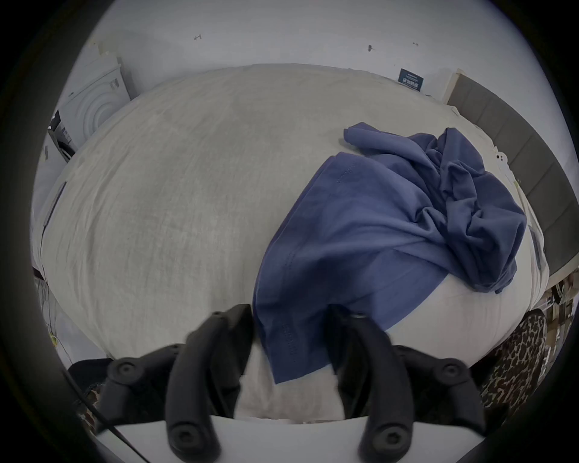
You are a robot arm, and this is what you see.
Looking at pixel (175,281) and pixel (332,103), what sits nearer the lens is pixel (175,281).
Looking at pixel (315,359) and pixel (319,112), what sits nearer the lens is pixel (315,359).
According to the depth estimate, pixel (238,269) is 12.0 centimeters from the camera.
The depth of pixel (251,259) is 12.4 centimeters.
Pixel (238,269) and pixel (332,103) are 32.4 centimeters apart.
